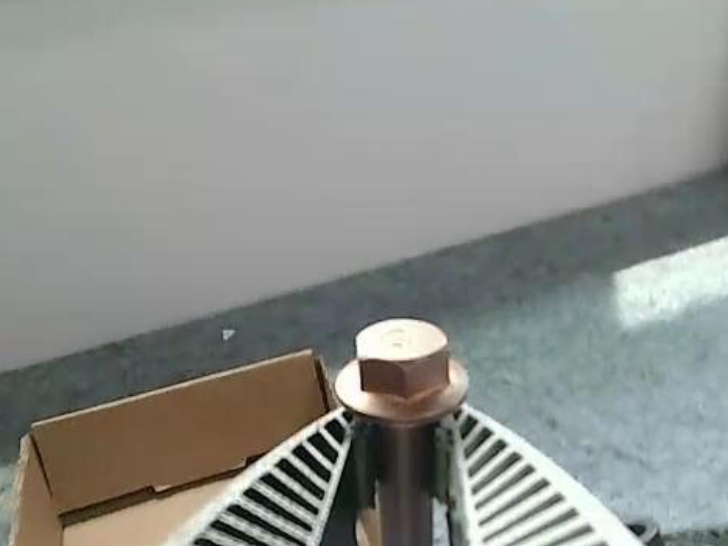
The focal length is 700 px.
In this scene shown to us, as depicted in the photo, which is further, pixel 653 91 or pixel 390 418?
pixel 653 91

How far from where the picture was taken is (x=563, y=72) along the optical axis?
1.761ft

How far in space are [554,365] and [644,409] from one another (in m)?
0.063

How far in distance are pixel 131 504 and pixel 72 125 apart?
226 millimetres

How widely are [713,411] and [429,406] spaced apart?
34.4 centimetres

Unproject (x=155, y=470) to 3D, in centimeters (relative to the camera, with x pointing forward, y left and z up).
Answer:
(38.2, 11.1, -10.5)

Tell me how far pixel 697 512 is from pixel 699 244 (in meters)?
0.270

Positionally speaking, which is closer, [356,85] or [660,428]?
[660,428]

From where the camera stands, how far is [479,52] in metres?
0.506

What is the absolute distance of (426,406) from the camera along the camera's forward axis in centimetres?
11.1

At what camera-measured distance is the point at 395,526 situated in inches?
4.73

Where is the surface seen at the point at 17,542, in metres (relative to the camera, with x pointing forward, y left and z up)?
(0.313, 0.150, -0.117)

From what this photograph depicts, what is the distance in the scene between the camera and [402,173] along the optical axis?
532mm

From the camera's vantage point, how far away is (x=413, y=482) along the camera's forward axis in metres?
0.116

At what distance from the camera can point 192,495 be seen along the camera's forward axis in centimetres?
38.3

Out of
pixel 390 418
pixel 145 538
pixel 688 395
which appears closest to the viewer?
pixel 390 418

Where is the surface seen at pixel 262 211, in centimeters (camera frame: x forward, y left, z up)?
(50.9, 7.2, 4.3)

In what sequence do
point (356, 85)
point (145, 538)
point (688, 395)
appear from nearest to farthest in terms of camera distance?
1. point (145, 538)
2. point (688, 395)
3. point (356, 85)

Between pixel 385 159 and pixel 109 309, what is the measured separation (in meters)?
0.222

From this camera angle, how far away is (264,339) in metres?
0.499

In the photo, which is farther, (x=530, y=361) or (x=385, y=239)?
(x=385, y=239)

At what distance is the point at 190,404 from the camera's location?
0.381m

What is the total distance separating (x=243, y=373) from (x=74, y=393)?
154 mm
